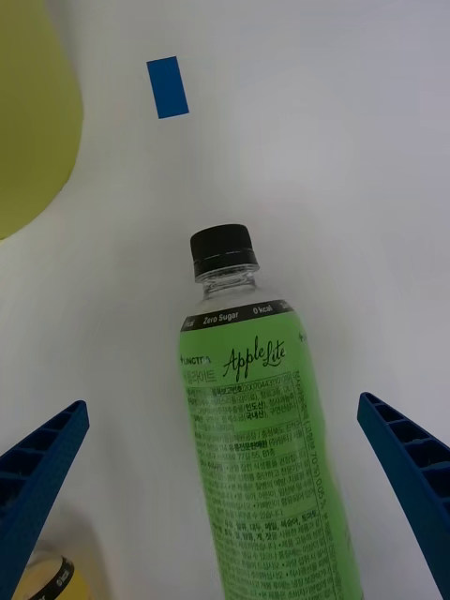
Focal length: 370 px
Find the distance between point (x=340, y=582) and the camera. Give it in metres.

~0.147m.

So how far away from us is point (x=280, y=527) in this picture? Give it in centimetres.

~14.4cm.

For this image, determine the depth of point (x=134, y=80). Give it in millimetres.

~225mm.

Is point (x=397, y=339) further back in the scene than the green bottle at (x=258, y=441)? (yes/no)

Yes.

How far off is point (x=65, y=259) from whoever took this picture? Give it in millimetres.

~215mm.

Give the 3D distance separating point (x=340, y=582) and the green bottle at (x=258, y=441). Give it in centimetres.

~6.7cm.

